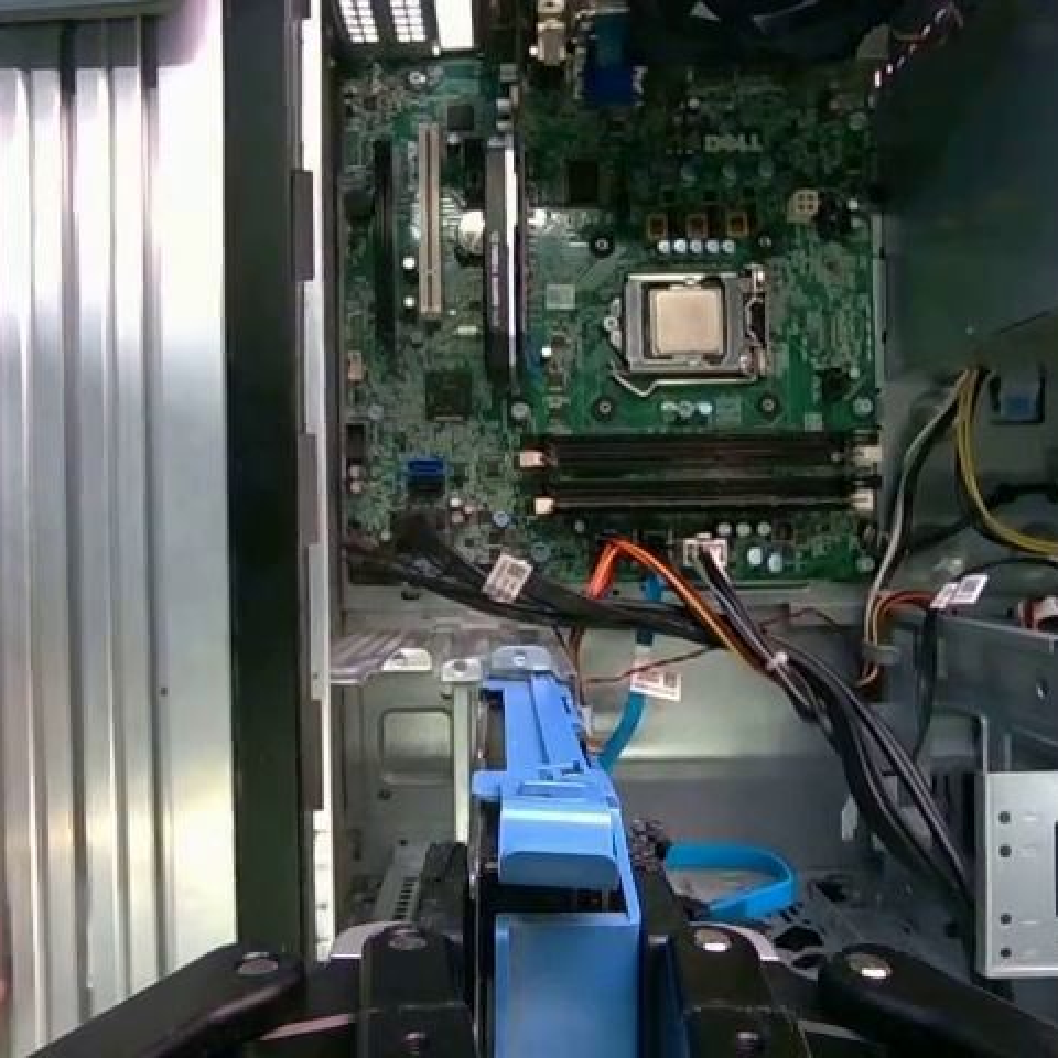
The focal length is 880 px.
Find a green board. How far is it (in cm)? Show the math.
Location: (697, 166)
Edge pixels: (343, 318), (874, 324)
Apparent size = √((874 − 343)² + (324 − 318)²) = 531 px
True size ≈ 24.3 cm
Depth = focal length × true size / apparent size = 880 × 24.3 / 531 = 40.3 cm
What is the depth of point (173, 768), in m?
0.42
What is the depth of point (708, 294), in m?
0.39
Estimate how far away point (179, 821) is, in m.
0.42
